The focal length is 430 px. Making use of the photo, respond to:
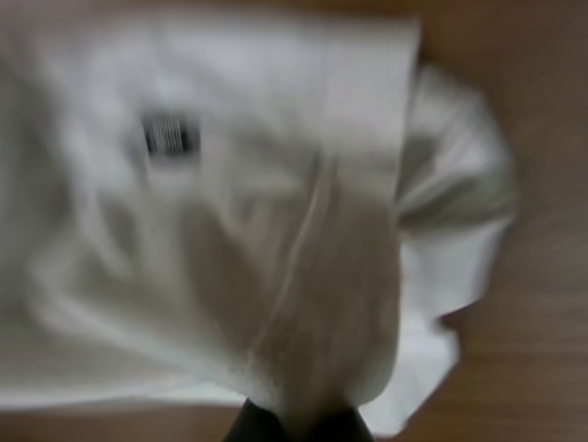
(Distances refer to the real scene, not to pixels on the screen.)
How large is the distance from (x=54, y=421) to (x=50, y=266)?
0.407 feet

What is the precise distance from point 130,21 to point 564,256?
0.158 metres

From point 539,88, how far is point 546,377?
0.126 meters

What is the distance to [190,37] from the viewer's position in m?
0.119

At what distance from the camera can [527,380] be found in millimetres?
182

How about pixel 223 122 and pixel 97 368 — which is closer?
pixel 223 122

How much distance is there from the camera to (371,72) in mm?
119

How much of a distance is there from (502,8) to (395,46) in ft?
0.094

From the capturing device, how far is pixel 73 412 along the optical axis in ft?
0.768

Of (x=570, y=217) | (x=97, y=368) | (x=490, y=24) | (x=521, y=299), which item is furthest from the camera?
(x=97, y=368)

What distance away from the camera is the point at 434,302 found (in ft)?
0.514

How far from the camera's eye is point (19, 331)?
0.198 metres

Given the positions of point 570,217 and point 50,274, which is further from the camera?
point 50,274

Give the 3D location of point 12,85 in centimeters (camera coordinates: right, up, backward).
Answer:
(-9.0, 4.3, -13.6)

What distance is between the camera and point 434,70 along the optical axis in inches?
4.63

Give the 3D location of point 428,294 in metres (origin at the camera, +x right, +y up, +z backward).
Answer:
(0.049, -0.027, -0.155)

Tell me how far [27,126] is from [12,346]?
11.9 centimetres

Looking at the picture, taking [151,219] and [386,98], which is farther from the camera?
[151,219]

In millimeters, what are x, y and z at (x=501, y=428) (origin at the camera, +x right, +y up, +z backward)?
(98, -97, -200)

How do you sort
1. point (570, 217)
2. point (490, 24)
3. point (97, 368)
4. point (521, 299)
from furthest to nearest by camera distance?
1. point (97, 368)
2. point (521, 299)
3. point (570, 217)
4. point (490, 24)

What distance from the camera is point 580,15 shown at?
4.29 inches

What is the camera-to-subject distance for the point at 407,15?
0.366 ft

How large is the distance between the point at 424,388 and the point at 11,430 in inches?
9.49
